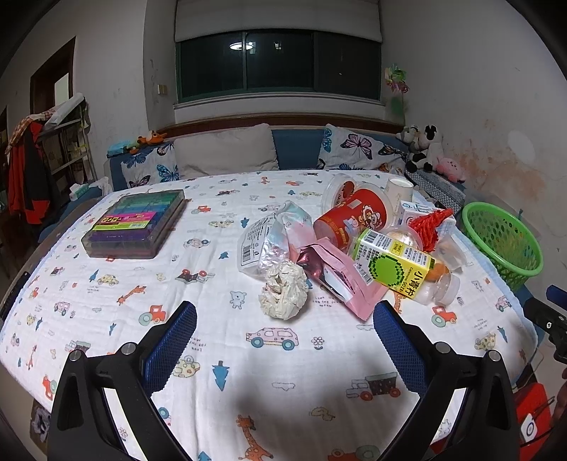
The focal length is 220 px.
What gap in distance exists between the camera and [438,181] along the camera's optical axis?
1.040m

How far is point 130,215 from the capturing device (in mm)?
362

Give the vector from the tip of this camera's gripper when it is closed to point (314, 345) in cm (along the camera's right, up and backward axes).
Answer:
(3.3, -7.3, -7.6)

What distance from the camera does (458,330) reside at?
19.3 cm

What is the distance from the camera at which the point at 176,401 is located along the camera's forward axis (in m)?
0.148

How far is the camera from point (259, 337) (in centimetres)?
21.6

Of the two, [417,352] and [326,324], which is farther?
[326,324]

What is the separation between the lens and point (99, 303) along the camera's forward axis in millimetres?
231

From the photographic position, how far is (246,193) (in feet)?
1.685

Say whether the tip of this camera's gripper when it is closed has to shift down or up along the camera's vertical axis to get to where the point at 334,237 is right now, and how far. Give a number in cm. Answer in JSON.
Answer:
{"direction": "up", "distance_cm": 3.9}

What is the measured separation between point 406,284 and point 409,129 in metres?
1.506

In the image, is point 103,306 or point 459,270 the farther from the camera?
point 459,270

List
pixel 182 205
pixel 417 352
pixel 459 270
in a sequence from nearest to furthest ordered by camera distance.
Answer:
1. pixel 417 352
2. pixel 459 270
3. pixel 182 205

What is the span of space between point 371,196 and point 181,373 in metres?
0.345

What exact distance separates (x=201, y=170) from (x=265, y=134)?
1.386ft

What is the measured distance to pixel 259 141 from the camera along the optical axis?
114.9 cm

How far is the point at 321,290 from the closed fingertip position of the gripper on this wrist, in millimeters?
150

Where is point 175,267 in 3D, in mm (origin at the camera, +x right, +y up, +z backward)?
(-166, -41, -307)

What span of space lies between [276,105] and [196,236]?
1809 millimetres

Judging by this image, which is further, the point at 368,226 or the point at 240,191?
the point at 240,191

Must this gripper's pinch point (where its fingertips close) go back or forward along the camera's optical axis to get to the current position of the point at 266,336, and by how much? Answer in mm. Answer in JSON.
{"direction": "forward", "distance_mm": 86}

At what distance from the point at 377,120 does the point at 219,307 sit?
6.363 feet

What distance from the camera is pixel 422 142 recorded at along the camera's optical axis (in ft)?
3.722

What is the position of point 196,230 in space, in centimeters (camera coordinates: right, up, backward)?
(-16.5, 2.1, -39.4)

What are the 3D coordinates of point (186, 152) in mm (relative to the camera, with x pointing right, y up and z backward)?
(-557, 513, -1104)

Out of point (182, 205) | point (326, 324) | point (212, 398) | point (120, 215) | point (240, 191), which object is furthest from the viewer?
point (240, 191)

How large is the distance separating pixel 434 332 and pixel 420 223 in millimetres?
156
